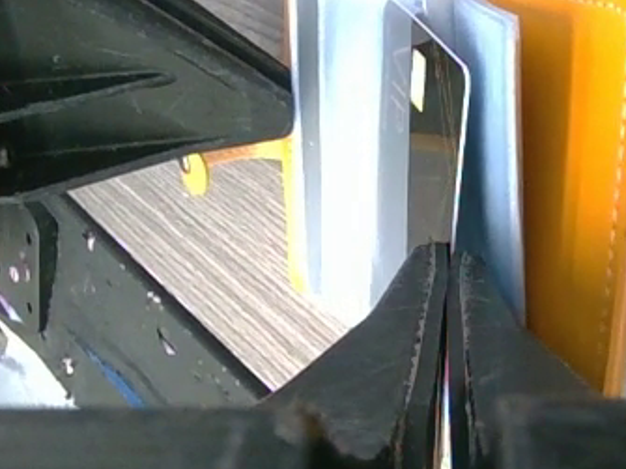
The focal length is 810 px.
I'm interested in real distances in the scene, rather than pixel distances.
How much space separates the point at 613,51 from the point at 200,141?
0.131 meters

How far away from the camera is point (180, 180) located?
12.22 inches

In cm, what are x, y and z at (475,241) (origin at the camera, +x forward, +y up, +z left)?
(13.7, -0.1, -2.8)

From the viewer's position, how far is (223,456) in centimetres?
3.5

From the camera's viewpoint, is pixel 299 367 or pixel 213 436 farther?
pixel 299 367

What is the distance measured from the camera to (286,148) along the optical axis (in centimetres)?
22.4

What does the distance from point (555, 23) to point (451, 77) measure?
0.072ft

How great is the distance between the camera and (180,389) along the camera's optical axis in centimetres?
34.9

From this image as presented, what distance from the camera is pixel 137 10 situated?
0.194 metres

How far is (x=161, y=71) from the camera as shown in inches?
8.13

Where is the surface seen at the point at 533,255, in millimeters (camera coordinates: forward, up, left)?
(131, -3, -37)

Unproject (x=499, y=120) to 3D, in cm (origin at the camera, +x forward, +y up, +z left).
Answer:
(12.7, 1.8, -3.0)

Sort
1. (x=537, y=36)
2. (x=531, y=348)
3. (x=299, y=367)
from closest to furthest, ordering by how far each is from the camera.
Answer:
1. (x=531, y=348)
2. (x=537, y=36)
3. (x=299, y=367)

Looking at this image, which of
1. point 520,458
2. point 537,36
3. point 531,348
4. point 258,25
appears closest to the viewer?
point 520,458

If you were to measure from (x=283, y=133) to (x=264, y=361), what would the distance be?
105 millimetres

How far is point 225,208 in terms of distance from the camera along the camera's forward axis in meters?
0.291

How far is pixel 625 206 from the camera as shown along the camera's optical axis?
11.3 cm

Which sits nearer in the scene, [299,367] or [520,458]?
[520,458]

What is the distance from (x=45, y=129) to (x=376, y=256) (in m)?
0.090

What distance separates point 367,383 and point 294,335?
190 mm

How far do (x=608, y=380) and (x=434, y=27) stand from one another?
0.222 feet

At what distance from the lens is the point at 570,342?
0.124 metres
